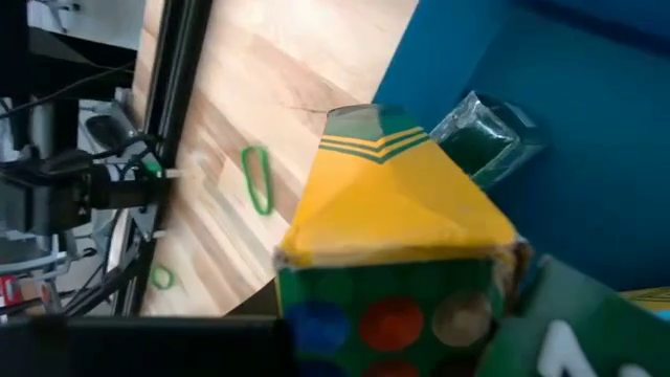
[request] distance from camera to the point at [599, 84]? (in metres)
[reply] Estimated at 0.163 meters.
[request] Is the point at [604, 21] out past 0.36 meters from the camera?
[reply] No
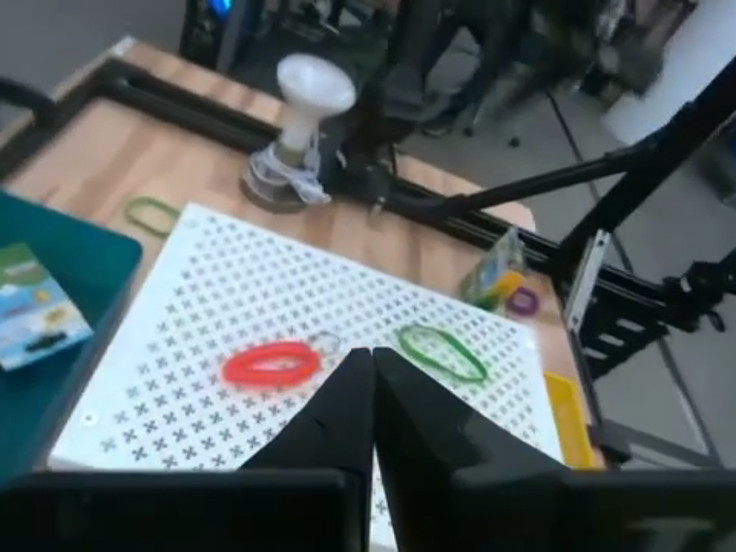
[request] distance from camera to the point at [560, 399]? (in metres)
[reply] Estimated at 0.568 meters.
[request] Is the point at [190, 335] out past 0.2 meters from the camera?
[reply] Yes
